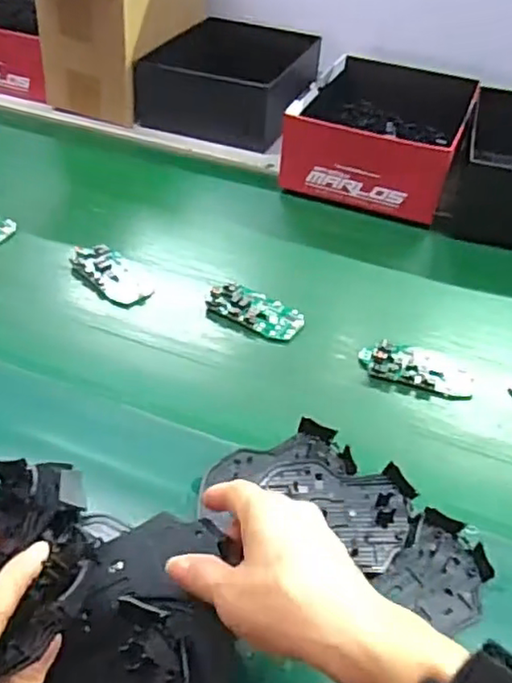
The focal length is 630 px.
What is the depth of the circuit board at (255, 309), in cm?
58.5
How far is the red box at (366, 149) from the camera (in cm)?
77.1
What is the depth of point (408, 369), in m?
0.538
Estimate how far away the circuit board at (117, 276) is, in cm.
61.0
